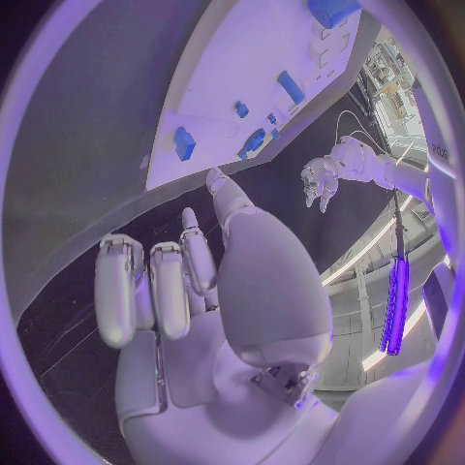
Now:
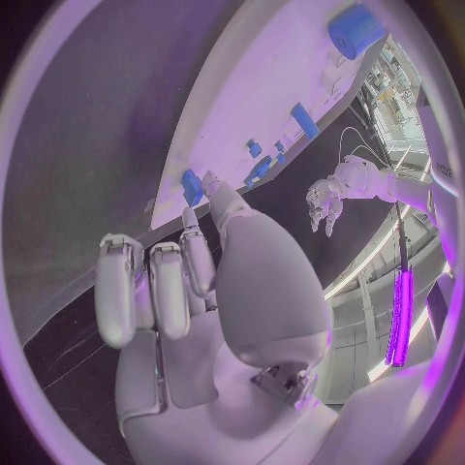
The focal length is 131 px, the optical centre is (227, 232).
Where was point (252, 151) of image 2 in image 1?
[239, 111]
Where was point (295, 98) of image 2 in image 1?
[281, 66]
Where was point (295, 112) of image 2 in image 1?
[283, 80]
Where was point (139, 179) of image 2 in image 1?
[135, 133]
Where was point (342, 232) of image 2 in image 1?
[339, 218]
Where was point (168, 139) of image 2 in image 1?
[162, 96]
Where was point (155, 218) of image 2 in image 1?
[150, 178]
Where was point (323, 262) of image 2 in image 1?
[319, 246]
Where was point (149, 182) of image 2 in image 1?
[145, 137]
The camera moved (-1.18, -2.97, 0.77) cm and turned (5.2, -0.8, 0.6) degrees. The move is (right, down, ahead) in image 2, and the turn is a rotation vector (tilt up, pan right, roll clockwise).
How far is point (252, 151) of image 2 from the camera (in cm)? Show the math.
In image 1: (239, 111)
Lens distortion: too large to triangulate
Estimated depth ~ 12.4 cm
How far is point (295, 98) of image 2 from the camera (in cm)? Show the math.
In image 1: (281, 66)
Lens distortion: too large to triangulate
Estimated depth ~ 9.9 cm
